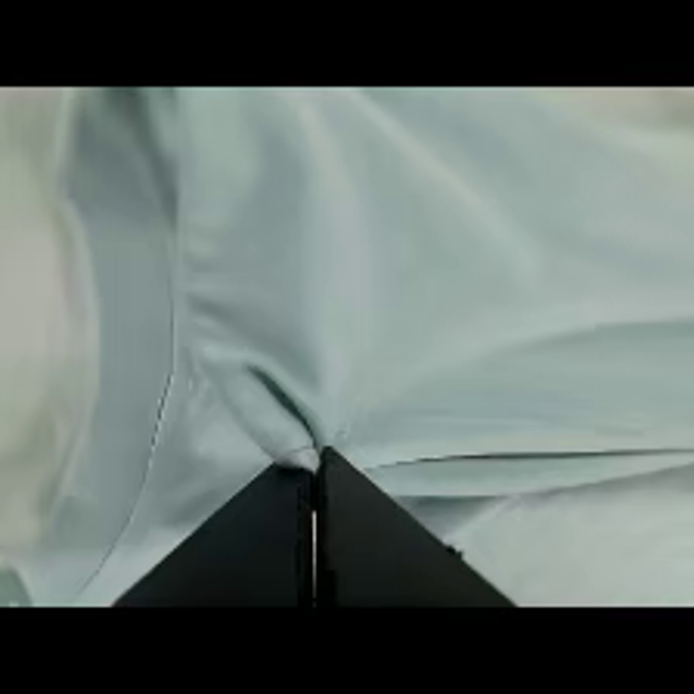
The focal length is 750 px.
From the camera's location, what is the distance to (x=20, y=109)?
0.625 feet
